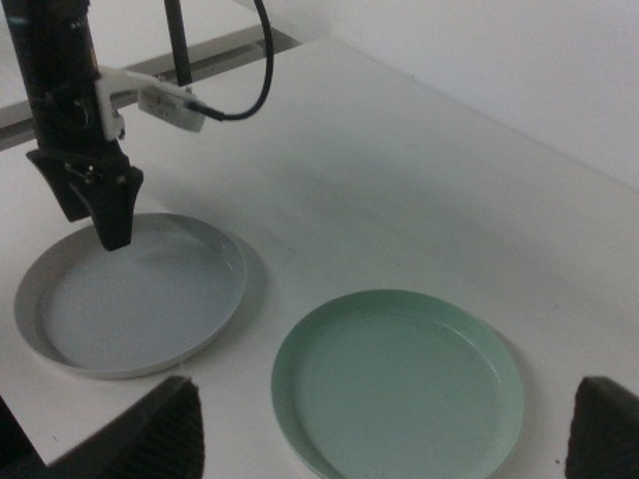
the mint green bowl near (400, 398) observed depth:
18.1in
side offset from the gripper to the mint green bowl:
1.0in right
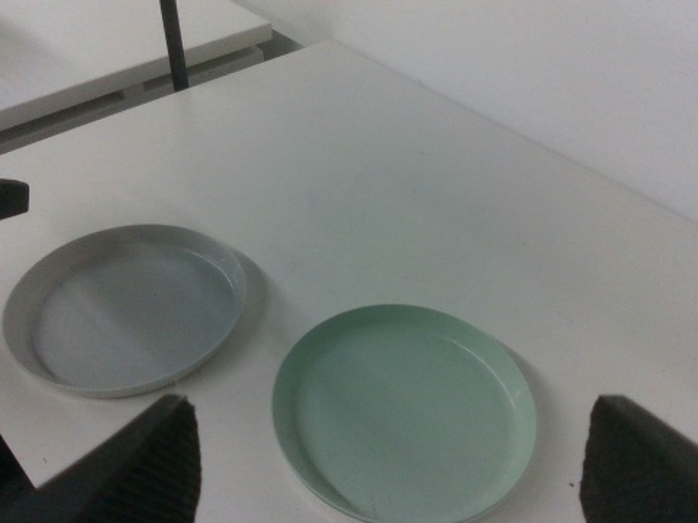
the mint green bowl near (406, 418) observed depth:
18.1in
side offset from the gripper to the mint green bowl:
1.0in right
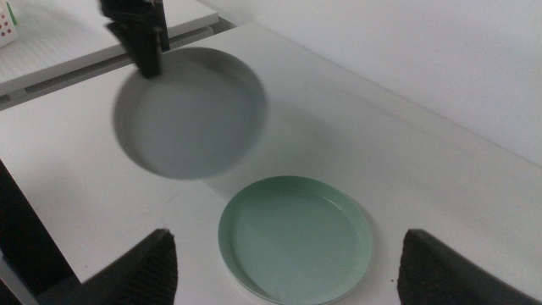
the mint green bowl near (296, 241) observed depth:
18.2in
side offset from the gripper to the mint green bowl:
1.0in right
